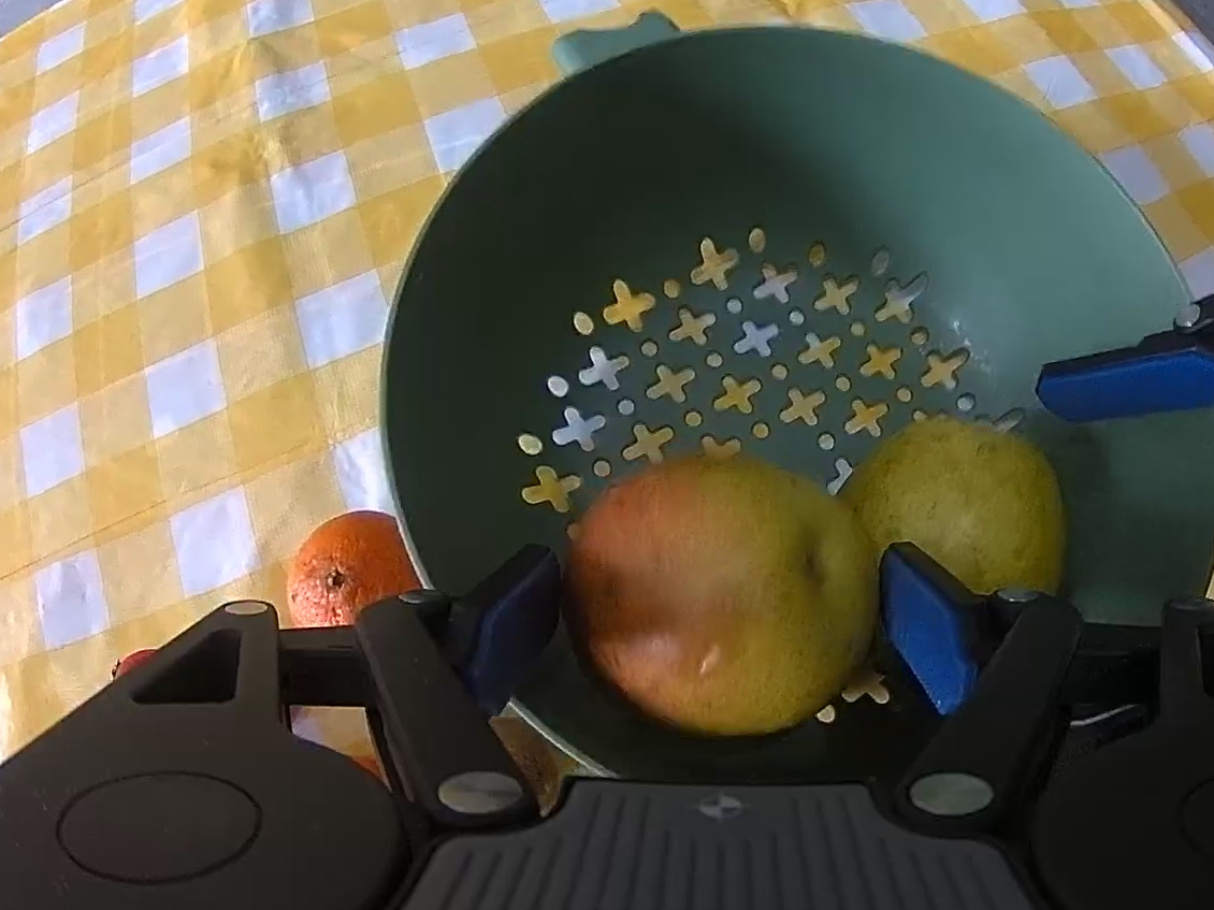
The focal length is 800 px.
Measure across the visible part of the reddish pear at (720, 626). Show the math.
Real size ≈ 5.0 cm
Endpoints: (714, 735), (730, 455)
Size in pixels = √((730 − 714)² + (735 − 455)²) = 280 px
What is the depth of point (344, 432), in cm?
22.6
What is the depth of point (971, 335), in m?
0.251
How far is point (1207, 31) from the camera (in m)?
1.039
